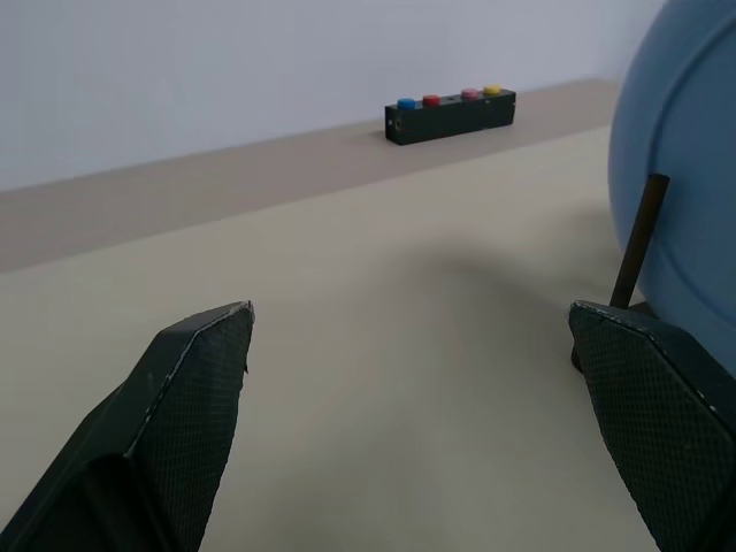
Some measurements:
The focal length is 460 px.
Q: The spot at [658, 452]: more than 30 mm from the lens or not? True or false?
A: True.
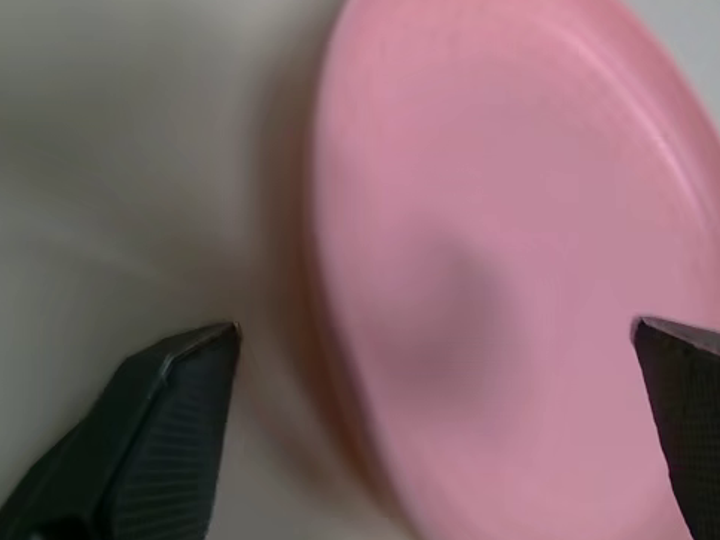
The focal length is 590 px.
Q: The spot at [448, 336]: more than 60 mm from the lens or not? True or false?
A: True.
